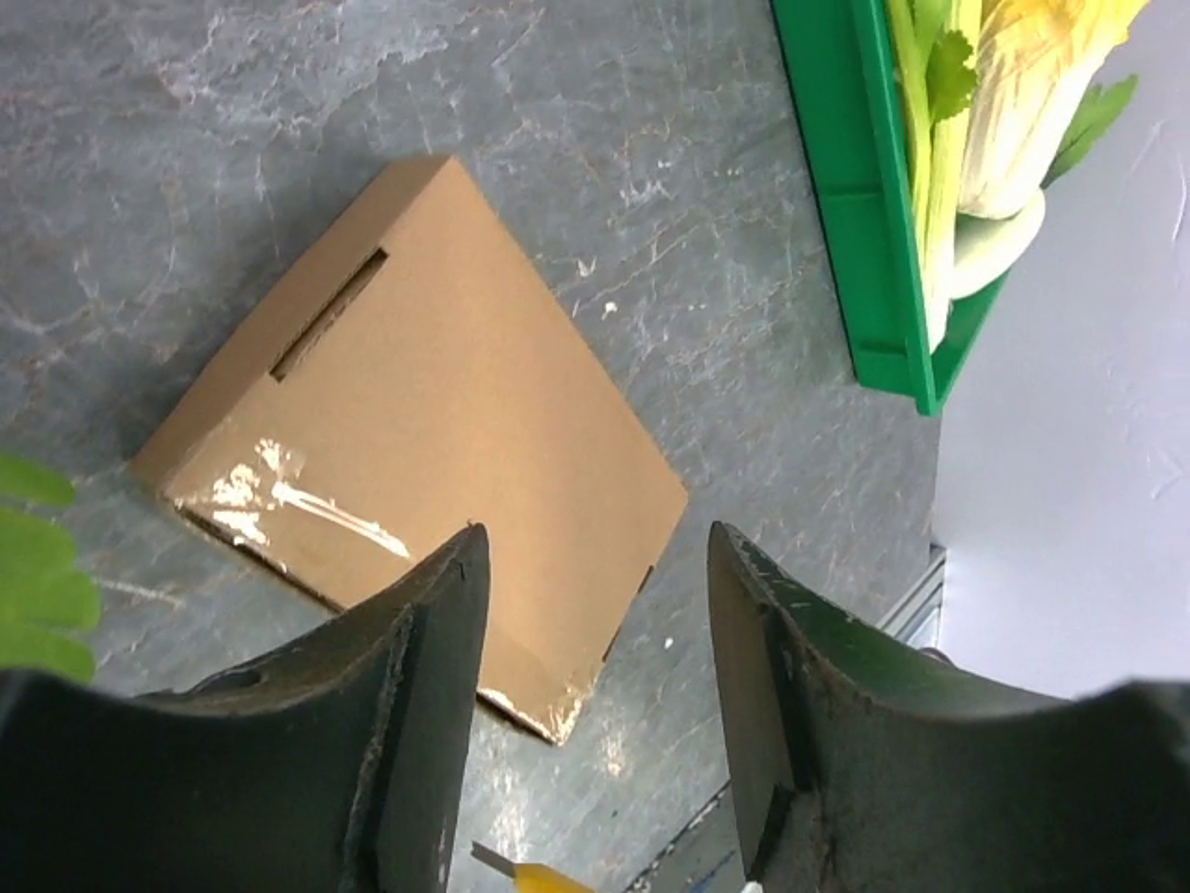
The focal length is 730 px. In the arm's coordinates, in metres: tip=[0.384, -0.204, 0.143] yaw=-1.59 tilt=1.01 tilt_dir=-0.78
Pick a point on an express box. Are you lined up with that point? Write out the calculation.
Express box: at (419, 428)
Going straight down, the gripper lands at: (345, 468)
Gap right in the picture ≈ 0.027 m
Gap up in the picture ≈ 0.009 m
Picture right, in the arm's axes = (cos(yaw), sin(yaw)) = (cos(-1.59), sin(-1.59)) = (-0.019, -1.000)
Picture up, in the arm's axes = (-sin(yaw), cos(yaw)) = (1.000, -0.019)
Move = gap right · picture right + gap up · picture up = 0.027 · (-0.019, -1.000) + 0.009 · (1.000, -0.019) = (0.008, -0.027) m
New position = tip + move = (0.384, -0.204) + (0.008, -0.027) = (0.392, -0.231) m
Length of the move = √(0.008² + (-0.027)²) = 0.028 m
Lined up (within 0.02 m)? 0.028 ≥ 0.02, so no
